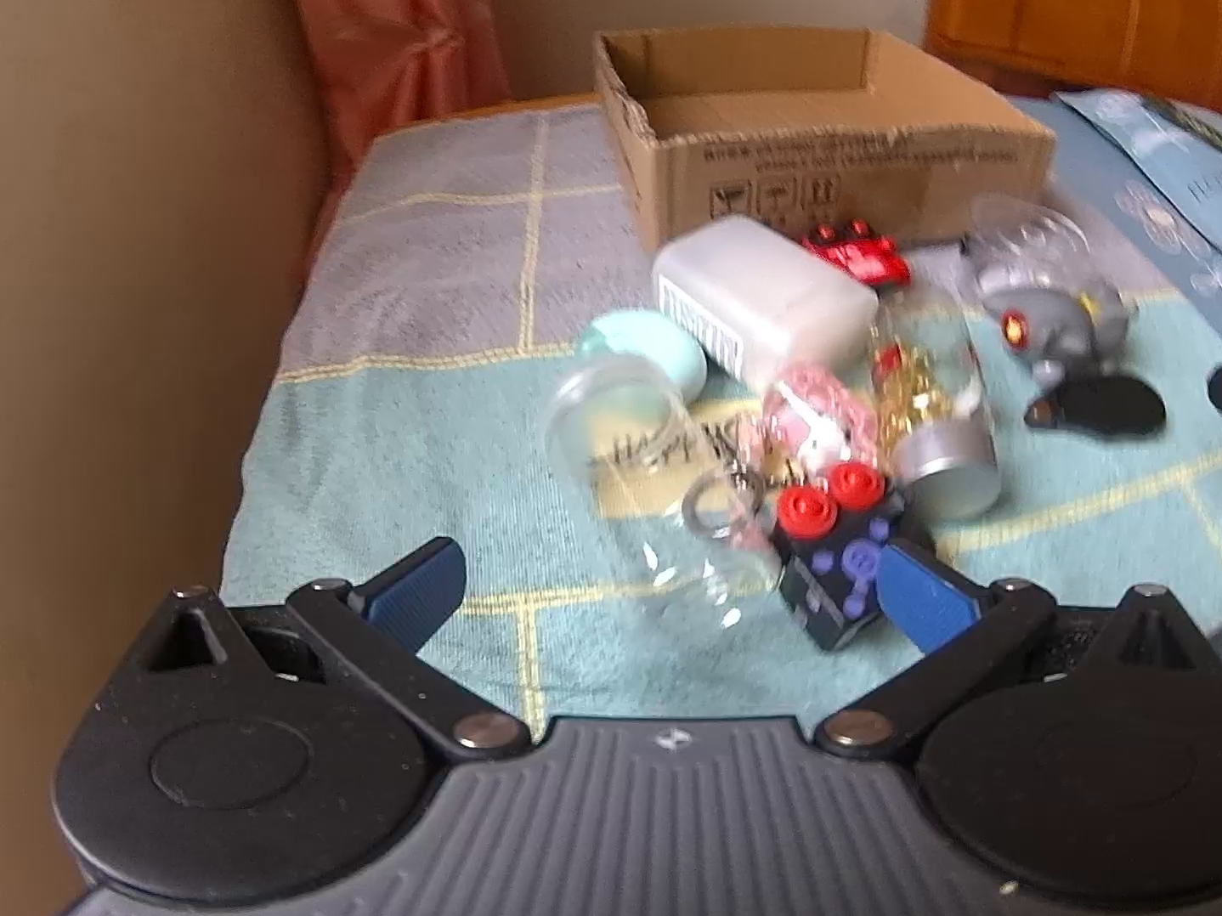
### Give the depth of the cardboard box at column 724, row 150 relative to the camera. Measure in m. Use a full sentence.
The range from the camera to the cardboard box at column 724, row 150 is 0.275 m.

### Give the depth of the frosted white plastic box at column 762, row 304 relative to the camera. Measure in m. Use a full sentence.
The range from the camera to the frosted white plastic box at column 762, row 304 is 0.250 m.

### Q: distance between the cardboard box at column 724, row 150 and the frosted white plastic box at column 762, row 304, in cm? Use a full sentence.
The estimated distance from the frosted white plastic box at column 762, row 304 to the cardboard box at column 724, row 150 is 8.1 cm.

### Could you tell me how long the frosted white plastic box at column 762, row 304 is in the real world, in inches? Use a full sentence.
Taking its longest dimension, the frosted white plastic box at column 762, row 304 measures about 3.8 in.

